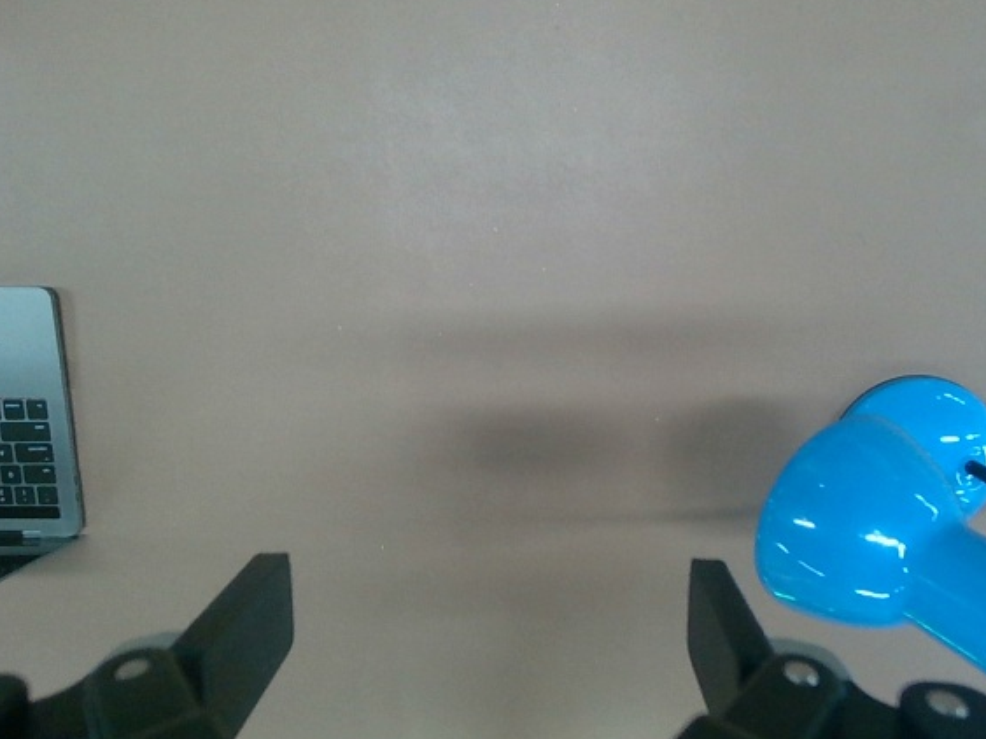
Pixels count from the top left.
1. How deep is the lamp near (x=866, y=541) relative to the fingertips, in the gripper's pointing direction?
15.2 cm
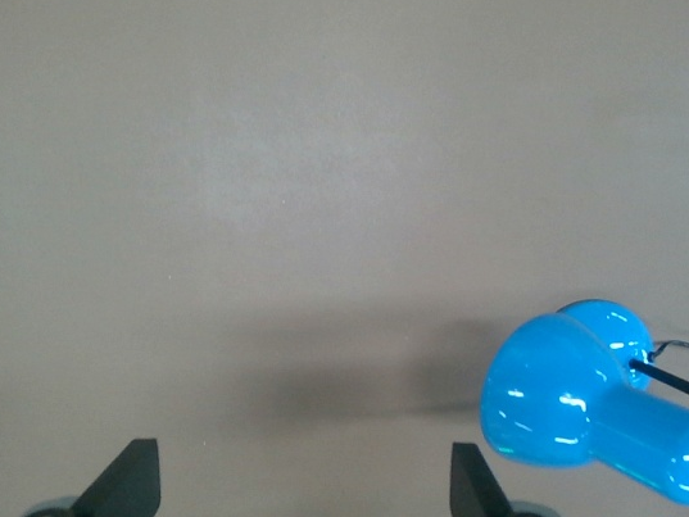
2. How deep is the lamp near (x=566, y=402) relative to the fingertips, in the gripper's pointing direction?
15.3 cm
